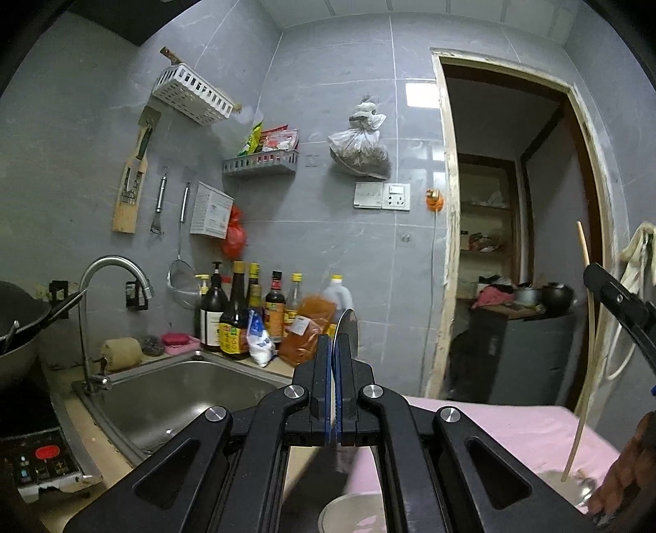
[request] At which pixel can you see a steel sink, and how far away, in centimetres?
[reply] (x=172, y=394), 47.8 cm
[request] Does the doorway at pixel (x=513, y=226) lie beyond 400 cm of the camera?
[reply] Nope
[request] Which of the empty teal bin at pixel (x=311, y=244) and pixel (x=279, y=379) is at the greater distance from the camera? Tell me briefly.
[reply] I can't spot any empty teal bin.
